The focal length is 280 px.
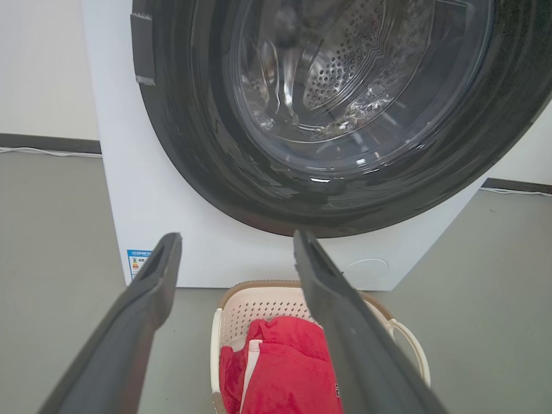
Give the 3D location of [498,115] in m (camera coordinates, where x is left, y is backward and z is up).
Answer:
(-0.309, -0.427, 0.128)

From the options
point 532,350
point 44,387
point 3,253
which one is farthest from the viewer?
point 532,350

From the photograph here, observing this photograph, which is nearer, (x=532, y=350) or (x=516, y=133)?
(x=516, y=133)

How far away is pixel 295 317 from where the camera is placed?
52.5 centimetres

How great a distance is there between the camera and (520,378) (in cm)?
64.1

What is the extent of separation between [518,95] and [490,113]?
1.44 inches

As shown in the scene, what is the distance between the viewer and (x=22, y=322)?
433mm

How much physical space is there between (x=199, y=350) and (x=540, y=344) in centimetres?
84.4

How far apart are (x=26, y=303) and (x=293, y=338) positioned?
0.50 metres

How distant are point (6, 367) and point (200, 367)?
12.25 inches

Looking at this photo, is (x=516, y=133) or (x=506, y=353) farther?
(x=506, y=353)

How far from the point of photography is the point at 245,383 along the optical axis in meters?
0.41

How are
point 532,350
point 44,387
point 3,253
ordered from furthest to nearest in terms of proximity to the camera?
1. point 532,350
2. point 3,253
3. point 44,387

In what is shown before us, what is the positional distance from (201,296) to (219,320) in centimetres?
20.3

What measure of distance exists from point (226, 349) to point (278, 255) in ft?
0.63

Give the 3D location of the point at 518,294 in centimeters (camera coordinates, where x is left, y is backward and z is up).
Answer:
(-70.2, -86.9, -25.6)

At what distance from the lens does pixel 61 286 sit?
19.92 inches

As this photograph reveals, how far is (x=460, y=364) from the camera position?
63.1cm

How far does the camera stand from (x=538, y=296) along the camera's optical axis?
890 mm

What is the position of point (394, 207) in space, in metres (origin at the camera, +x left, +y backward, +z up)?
(-0.189, -0.483, -0.002)

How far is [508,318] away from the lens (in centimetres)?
78.0

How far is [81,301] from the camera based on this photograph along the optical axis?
1.621ft

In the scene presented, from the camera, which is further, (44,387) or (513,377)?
(513,377)
